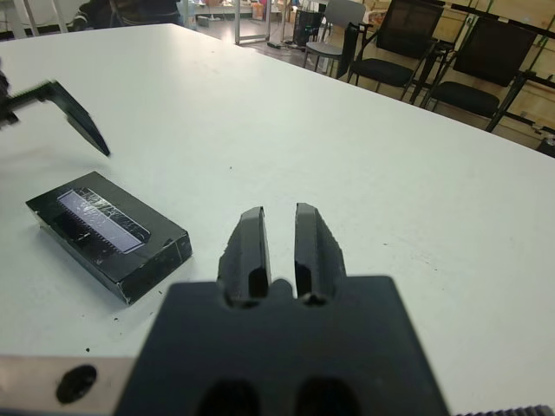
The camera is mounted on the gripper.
Input: Tell me how far into the scene the black box at (127, 244) sits, measured from the camera.
A: 27.9 centimetres
B: 6.6 centimetres
C: 10.7 centimetres
D: 17.3 centimetres
Output: D: 17.3 centimetres
Input: I'm about to grab the black box at (127, 244). How wide is it?
A: 5.7 centimetres
B: 8.1 centimetres
Output: A: 5.7 centimetres
